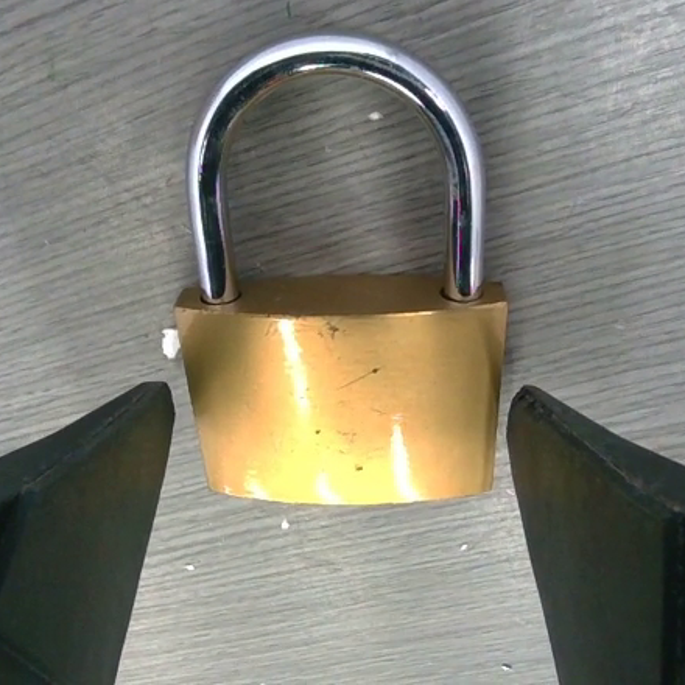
**Along the camera's axes (x right, y down, z forward), how many inches is the shackle from the gripper's fingertips in x, in y, and in z? Make each value positive if it lies on that axis's positive side of the fingertips.**
(0.1, -2.5, -1.4)

**Please determine the vector pointing from the gripper's fingertips to the padlock, with components in inches along the camera axes (x right, y down, z forward).**
(0.1, -0.4, -0.7)

